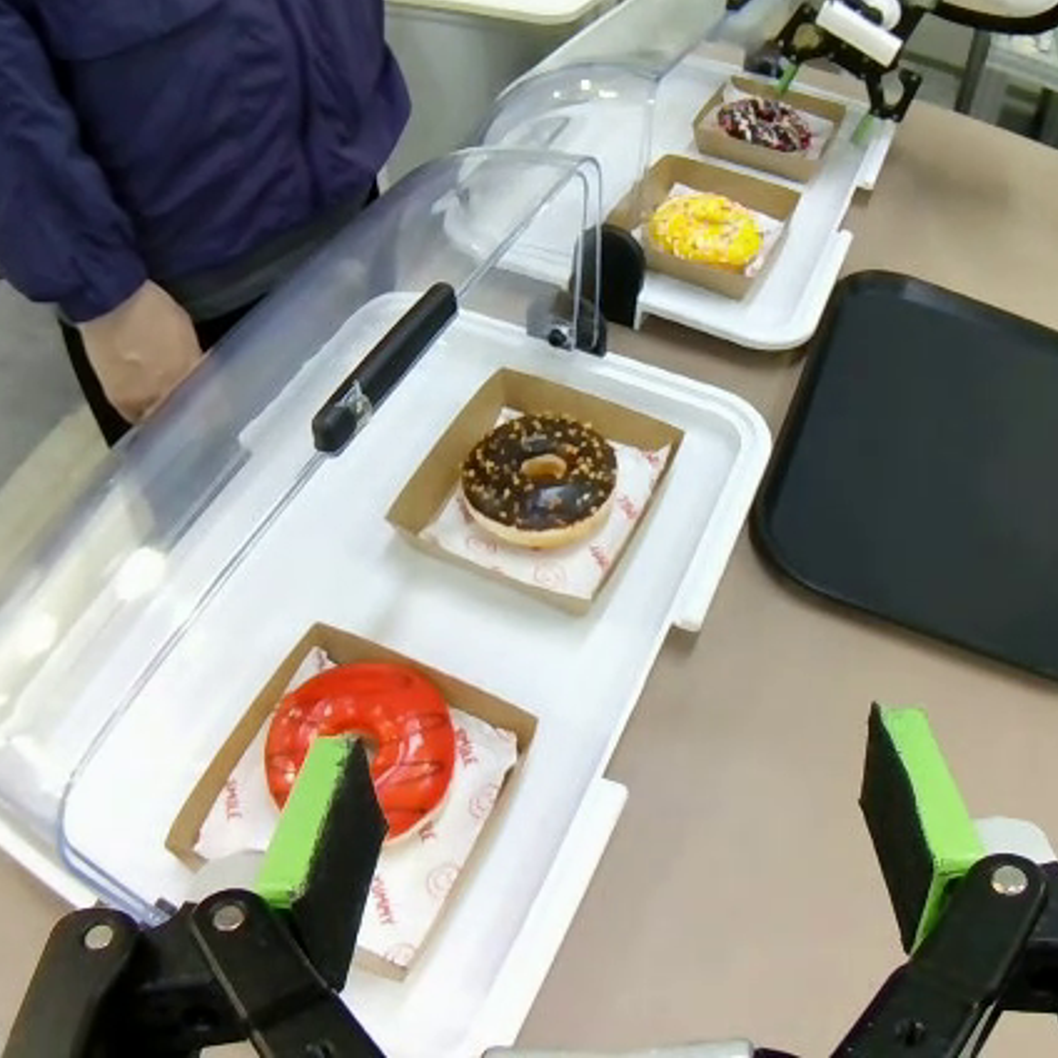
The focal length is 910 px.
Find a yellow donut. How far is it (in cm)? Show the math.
Location: (699, 228)
Endpoints: (653, 218), (761, 239)
Span in pixels = √((761 - 653)² + (239 - 218)²) = 110 px
True span ≈ 8.8 cm
Distance from the camera = focal length × true span / span in pixels = 910 × 8.8 / 110 = 72.8 cm
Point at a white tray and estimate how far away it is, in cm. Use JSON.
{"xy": [328, 560], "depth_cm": 51.4}
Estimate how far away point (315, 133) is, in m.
0.653
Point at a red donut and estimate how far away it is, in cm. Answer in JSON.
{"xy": [388, 707], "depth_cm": 41.4}
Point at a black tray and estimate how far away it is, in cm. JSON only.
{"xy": [949, 490], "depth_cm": 57.8}
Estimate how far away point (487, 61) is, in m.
1.326
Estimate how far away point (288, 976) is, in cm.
8.4
